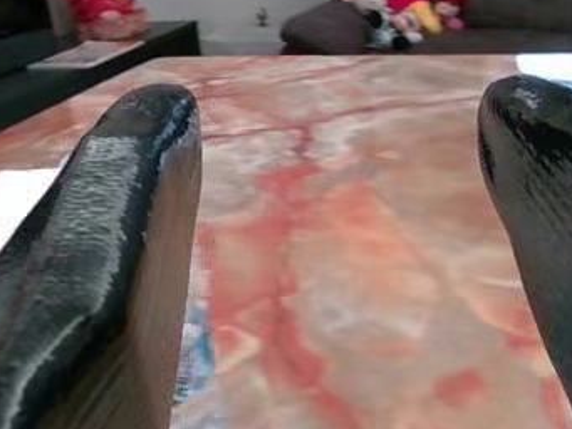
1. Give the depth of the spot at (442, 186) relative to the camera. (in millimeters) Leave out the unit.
513
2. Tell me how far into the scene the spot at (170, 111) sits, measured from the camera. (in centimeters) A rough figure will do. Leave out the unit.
8
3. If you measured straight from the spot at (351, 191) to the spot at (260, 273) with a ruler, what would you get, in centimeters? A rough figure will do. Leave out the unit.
13
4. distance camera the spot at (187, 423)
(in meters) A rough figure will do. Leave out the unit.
0.27
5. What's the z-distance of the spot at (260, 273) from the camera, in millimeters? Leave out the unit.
421
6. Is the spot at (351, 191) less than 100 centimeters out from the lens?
Yes.
